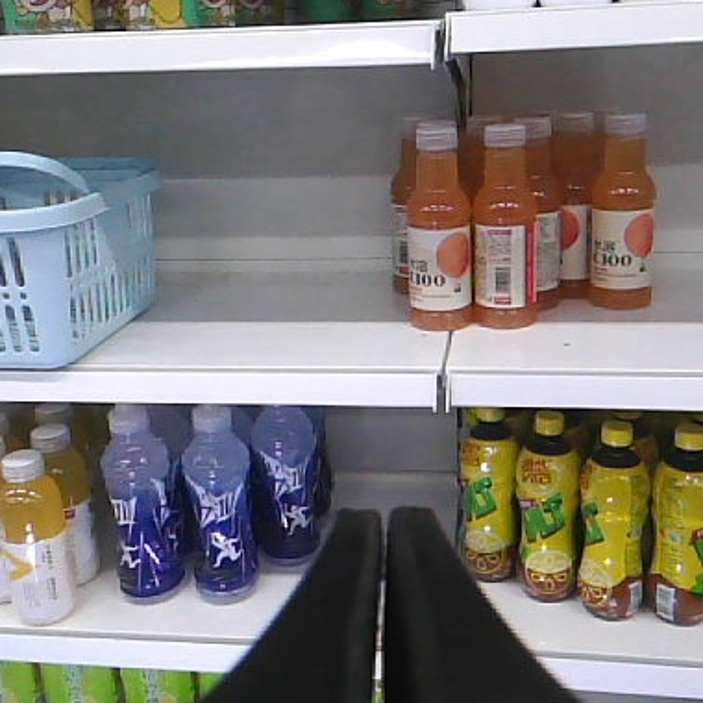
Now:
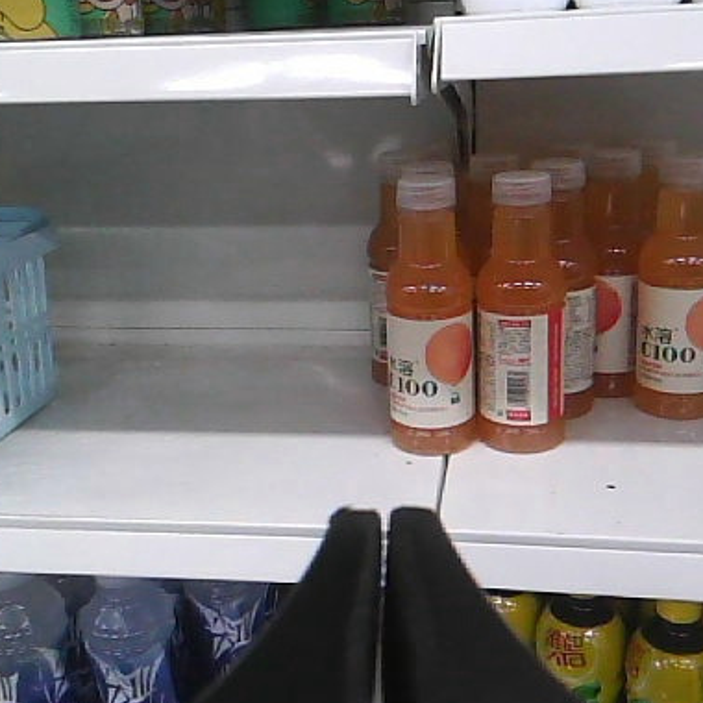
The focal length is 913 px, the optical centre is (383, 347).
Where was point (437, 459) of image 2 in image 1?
[444, 334]
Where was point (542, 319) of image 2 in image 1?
[520, 228]
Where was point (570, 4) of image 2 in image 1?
[537, 4]
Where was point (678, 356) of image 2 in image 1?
[619, 261]
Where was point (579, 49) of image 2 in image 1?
[538, 32]
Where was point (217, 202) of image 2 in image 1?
[272, 158]
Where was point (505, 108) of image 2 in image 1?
[495, 84]
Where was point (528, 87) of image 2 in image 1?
[512, 68]
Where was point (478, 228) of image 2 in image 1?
[474, 167]
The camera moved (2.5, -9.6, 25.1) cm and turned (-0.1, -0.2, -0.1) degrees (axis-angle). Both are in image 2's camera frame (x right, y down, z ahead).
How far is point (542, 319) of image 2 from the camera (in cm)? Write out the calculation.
Match in image 1: (520, 228)
Lens distortion: small
Corrected for the turn = (520, 228) rotated by (0.1, 0.2, 0.1) degrees = (524, 227)
Parallax in y = 227 - 319 = -92 px
Pixels from centre = 227 - 347 = -120 px
Depth = (focal length * move down - pixels from centre * move ahead) / parallax = (913 * (-9.6) - (-120) * 25.1) / (-92) = (-8764.8 - (-3012)) / (-92) = -5752.8 / (-92) = 62.5 cm
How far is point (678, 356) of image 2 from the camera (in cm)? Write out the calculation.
Match in image 1: (619, 261)
Lens distortion: small
Corrected for the turn = (619, 261) rotated by (0.1, 0.2, 0.1) degrees = (623, 260)
Parallax in y = 260 - 356 = -96 px
Pixels from centre = 260 - 347 = -87 px
Depth = (focal length * move down - pixels from centre * move ahead) / parallax = (913 * (-9.6) - (-87) * 25.1) / (-96) = (-8764.8 - (-2183.7)) / (-96) = -6581.1 / (-96) = 68.6 cm
